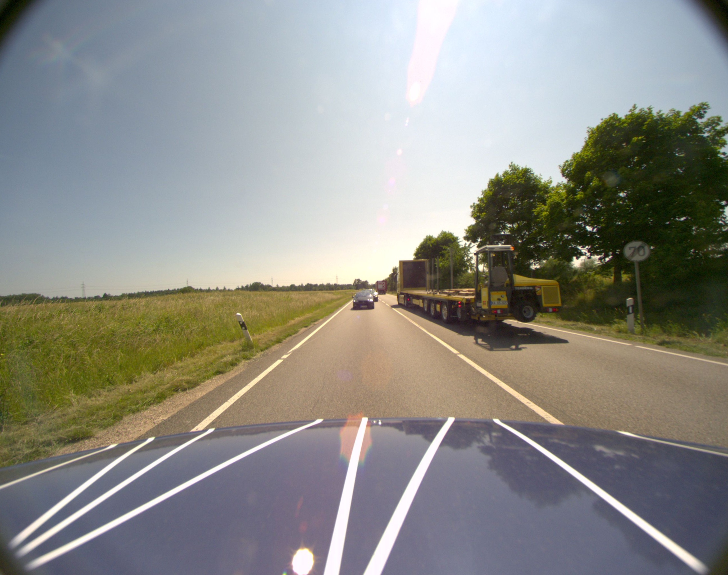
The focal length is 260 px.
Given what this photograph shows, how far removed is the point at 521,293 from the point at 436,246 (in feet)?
116

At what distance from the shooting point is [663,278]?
31.3 feet

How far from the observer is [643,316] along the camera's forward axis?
9405mm

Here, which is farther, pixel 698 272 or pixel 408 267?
pixel 408 267

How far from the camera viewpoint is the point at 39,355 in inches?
223

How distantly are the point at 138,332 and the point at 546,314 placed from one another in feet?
37.9

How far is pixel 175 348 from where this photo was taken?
7.22 m

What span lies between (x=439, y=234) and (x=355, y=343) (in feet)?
130

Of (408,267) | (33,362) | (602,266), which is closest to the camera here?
(33,362)

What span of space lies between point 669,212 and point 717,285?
324 centimetres

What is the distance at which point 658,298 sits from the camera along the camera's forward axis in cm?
1029

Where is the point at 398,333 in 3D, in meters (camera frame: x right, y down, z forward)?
(1.22, 1.57, 9.36)

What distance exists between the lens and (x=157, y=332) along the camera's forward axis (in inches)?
338

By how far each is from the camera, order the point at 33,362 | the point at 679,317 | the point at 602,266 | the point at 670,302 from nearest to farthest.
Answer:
1. the point at 33,362
2. the point at 679,317
3. the point at 670,302
4. the point at 602,266

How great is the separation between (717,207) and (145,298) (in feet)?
144

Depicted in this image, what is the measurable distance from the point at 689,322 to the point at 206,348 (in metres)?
15.4

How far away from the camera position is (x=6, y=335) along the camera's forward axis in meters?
6.43

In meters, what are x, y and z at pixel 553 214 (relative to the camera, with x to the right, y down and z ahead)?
(10.79, -4.38, 14.66)

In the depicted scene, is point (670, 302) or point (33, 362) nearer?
point (33, 362)

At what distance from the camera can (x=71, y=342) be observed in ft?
22.7

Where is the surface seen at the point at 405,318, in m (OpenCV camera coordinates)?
(2.10, 1.51, 13.59)

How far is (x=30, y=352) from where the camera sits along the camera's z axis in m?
6.32
